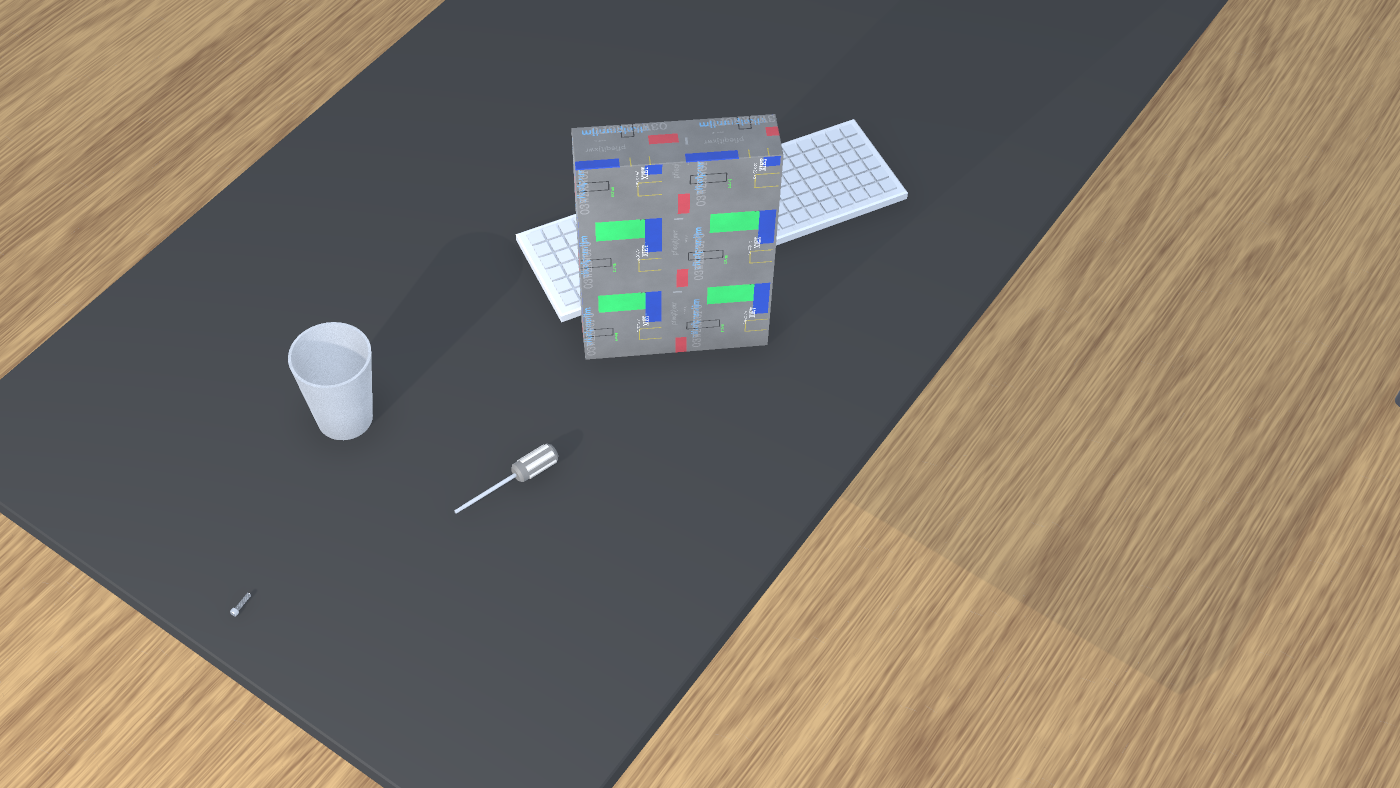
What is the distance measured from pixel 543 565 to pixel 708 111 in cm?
65.3

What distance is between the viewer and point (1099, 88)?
2.185 metres

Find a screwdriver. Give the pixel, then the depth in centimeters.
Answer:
[524, 469], 181.7 centimeters

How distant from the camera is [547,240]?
2005 millimetres

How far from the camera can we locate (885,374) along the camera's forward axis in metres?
1.923

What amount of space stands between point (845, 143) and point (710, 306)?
34.1 centimetres

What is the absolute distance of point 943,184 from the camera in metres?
2.087

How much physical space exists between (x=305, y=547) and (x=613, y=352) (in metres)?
0.385

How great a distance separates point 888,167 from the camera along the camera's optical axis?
6.829ft

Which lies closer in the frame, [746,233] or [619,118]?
[746,233]

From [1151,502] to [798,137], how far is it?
2.993ft

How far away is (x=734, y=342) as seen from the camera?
1.931 meters

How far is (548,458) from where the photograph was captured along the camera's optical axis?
1827 mm

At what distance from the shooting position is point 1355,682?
2.507 m

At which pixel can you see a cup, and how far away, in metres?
(332, 365), 1.851 metres

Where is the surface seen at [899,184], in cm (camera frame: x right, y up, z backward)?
(23.1, 24.2, -206.6)

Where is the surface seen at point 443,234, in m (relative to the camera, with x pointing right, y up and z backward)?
(-0.291, 0.181, -2.026)

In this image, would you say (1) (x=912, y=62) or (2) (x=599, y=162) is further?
(1) (x=912, y=62)

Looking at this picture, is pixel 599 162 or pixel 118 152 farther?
pixel 118 152
